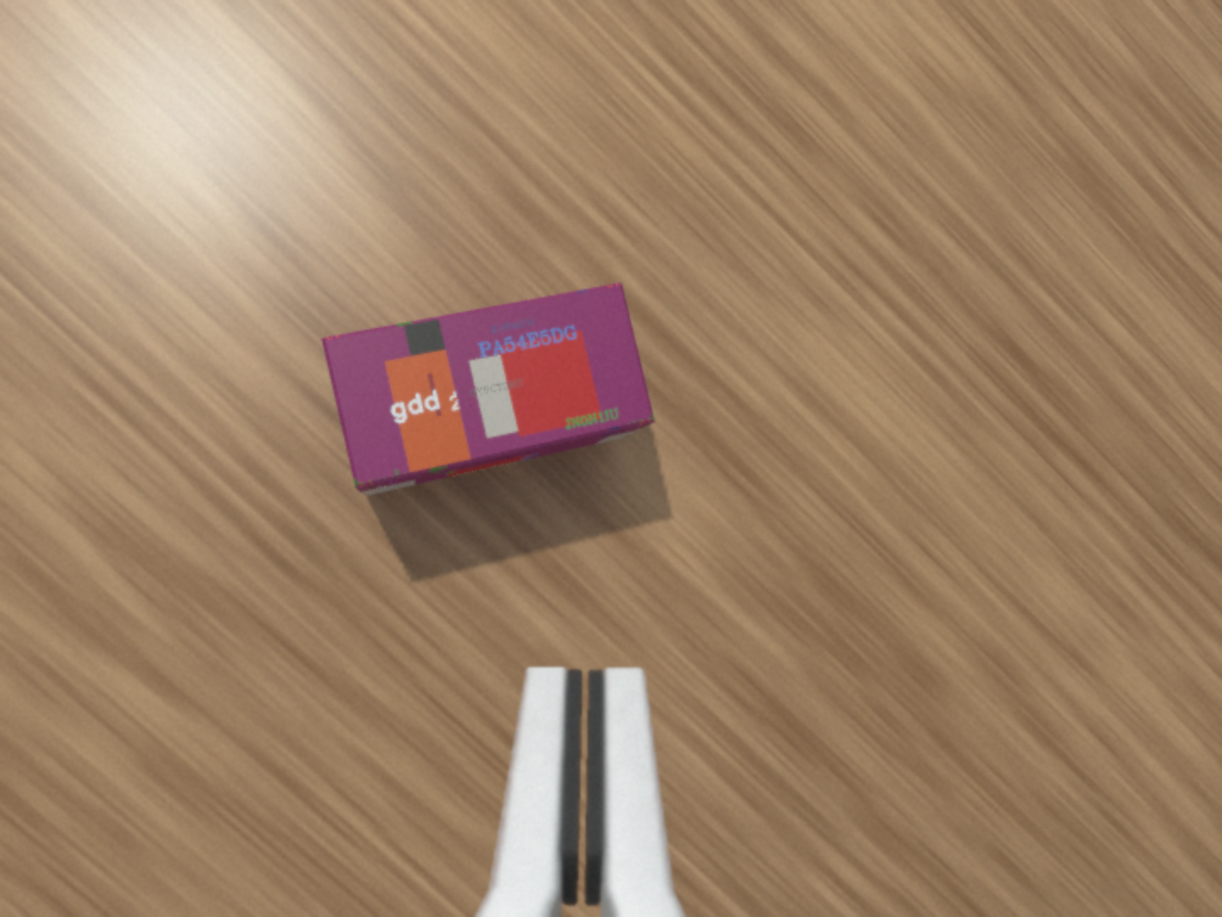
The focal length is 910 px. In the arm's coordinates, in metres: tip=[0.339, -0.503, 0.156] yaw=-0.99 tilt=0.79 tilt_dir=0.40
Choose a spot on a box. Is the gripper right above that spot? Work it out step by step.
Box: at (487, 388)
Spot straight below the gripper: (502, 615)
Offset right in the picture ≈ -0.008 m
Offset up in the picture ≈ 0.052 m
Picture right, in the arm's axes = (cos(yaw), sin(yaw)) = (cos(-0.99), sin(-0.99)) = (0.549, -0.836)
Picture up, in the arm's axes = (-sin(yaw), cos(yaw)) = (0.836, 0.549)
Move = offset right × picture right + offset up × picture up = -0.008 × (0.549, -0.836) + 0.052 × (0.836, 0.549) = (0.039, 0.035) m
Goal = tip + move = (0.339, -0.503) + (0.039, 0.035) = (0.378, -0.468) m
Distance to move = √(0.039² + 0.035²) = 0.052 m
Lined up (within 0.02 m)? 0.052 ≥ 0.02, so no
